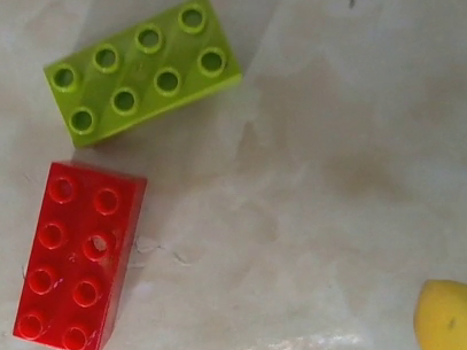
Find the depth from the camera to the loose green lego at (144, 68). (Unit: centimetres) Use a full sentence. Along the camera's viewing axis, the loose green lego at (144, 68) is 15.4 centimetres out.
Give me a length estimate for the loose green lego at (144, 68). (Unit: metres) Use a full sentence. The object referred to as the loose green lego at (144, 68) is roughly 0.062 metres long.
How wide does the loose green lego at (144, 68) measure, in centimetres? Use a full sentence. The loose green lego at (144, 68) is roughly 3.2 centimetres across.
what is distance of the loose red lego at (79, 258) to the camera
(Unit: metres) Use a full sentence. Seen from the camera, the loose red lego at (79, 258) lies at a depth of 0.157 metres.
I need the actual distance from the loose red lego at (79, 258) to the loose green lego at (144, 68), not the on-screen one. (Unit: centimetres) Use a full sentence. The Euclidean distance from the loose red lego at (79, 258) to the loose green lego at (144, 68) measures 7.0 centimetres.
